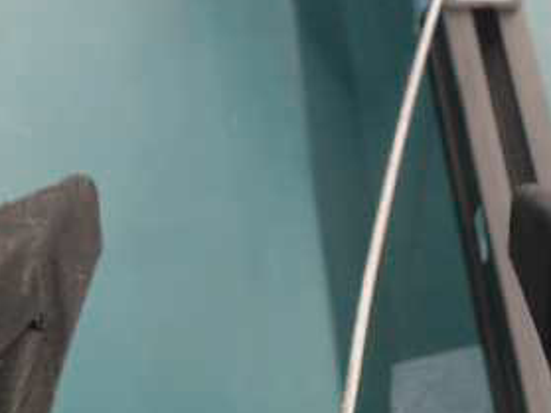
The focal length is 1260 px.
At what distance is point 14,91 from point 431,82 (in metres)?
0.10

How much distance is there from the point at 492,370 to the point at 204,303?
0.215 ft

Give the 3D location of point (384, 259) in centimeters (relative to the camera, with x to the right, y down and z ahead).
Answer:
(2.5, 1.2, 28.9)

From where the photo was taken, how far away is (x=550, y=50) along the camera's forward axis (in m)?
0.33

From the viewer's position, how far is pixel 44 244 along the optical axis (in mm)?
139

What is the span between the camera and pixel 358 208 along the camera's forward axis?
29.5 cm

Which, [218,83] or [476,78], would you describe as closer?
[476,78]

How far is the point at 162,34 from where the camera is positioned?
0.32 metres

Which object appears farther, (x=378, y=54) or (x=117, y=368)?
(x=378, y=54)

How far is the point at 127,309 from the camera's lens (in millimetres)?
276

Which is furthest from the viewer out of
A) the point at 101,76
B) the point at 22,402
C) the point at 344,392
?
the point at 101,76

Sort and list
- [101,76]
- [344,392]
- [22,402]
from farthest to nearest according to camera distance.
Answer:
1. [101,76]
2. [344,392]
3. [22,402]

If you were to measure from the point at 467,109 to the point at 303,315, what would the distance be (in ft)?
0.19

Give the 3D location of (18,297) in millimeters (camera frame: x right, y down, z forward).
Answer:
(-27, 9, 131)

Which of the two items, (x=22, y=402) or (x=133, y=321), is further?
(x=133, y=321)

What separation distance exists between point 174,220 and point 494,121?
0.248ft

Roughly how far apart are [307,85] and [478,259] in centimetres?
7.6

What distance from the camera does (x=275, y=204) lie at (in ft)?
0.96

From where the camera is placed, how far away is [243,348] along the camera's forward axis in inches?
10.80

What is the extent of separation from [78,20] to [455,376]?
0.421 feet

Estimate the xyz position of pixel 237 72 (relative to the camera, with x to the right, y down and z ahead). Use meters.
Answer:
(-0.009, -0.033, 0.312)

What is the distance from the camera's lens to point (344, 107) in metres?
0.31

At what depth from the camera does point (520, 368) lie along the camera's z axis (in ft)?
0.78
